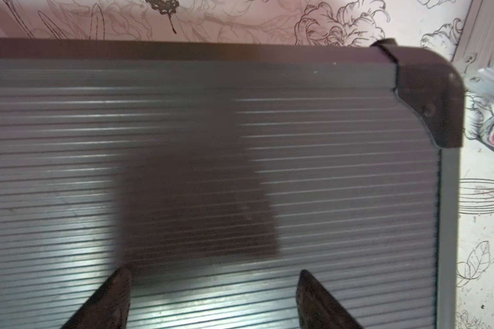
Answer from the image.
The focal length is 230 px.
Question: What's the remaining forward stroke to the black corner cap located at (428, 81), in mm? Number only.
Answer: 51

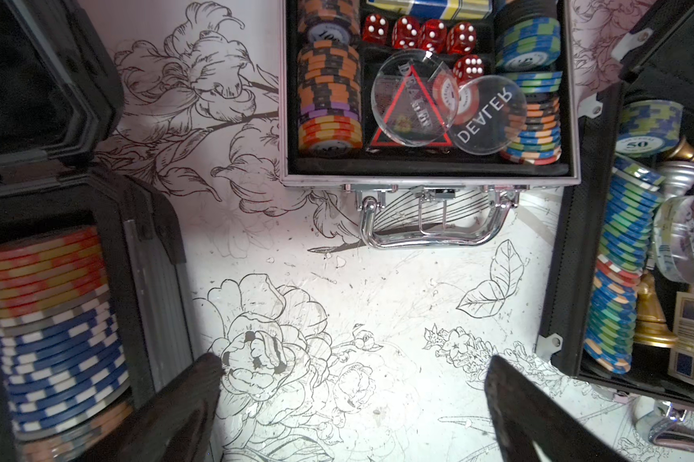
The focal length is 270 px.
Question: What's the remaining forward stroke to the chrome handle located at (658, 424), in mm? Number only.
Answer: 54

